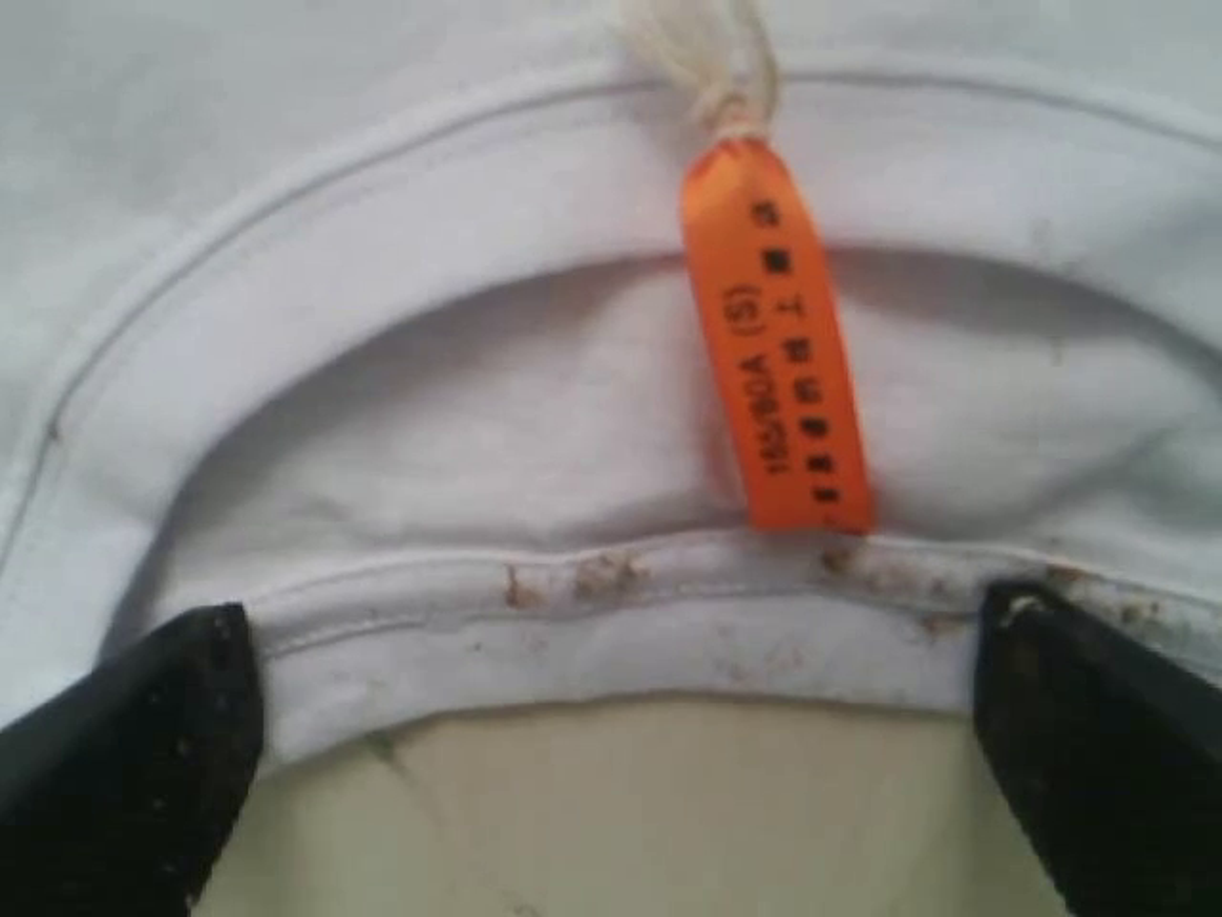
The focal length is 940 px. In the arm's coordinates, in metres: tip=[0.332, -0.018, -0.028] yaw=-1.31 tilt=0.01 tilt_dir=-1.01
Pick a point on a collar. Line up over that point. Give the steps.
Collar: pixel (575, 612)
Going straight down, the gripper lands at: (620, 668)
Error right in the image ≈ -0.006 m
Error up in the image ≈ 0.010 m
Image right, in the arm's axes = (cos(yaw), sin(yaw)) = (cos(-1.31), sin(-1.31)) = (0.258, -0.966)
Image up, in the arm's axes = (-sin(yaw), cos(yaw)) = (0.966, 0.258)
Move = error right · image right + error up · image up = -0.006 · (0.258, -0.966) + 0.010 · (0.966, 0.258) = (0.008, 0.008) m
Goal = tip + move = (0.332, -0.018) + (0.008, 0.008) = (0.340, -0.010) m
Length of the move = √(0.008² + 0.008²) = 0.011 m
Lined up already (within 0.02 m)? 0.011 < 0.02, so yes
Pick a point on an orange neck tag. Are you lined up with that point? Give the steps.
Orange neck tag: pixel (774, 344)
Going straight down, the gripper lands at: (620, 668)
Error right in the image ≈ 0.014 m
Error up in the image ≈ 0.046 m
Image right, in the arm's axes = (cos(yaw), sin(yaw)) = (cos(-1.31), sin(-1.31)) = (0.258, -0.966)
Image up, in the arm's axes = (-sin(yaw), cos(yaw)) = (0.966, 0.258)
Move = error right · image right + error up · image up = 0.014 · (0.258, -0.966) + 0.046 · (0.966, 0.258) = (0.048, -0.002) m
Goal = tip + move = (0.332, -0.018) + (0.048, -0.002) = (0.380, -0.020) m
Length of the move = √(0.048² + (-0.002)²) = 0.048 m
Lined up (within 0.02 m)? 0.048 ≥ 0.02, so no
